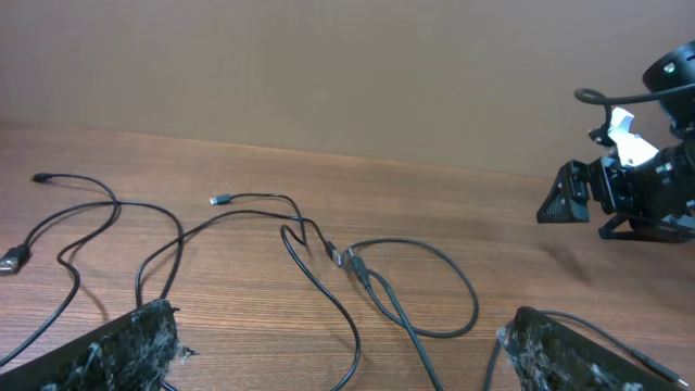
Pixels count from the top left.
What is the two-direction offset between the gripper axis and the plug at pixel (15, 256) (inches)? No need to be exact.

left: 12 inches, then down: 4 inches

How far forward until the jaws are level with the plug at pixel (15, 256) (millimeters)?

183 millimeters

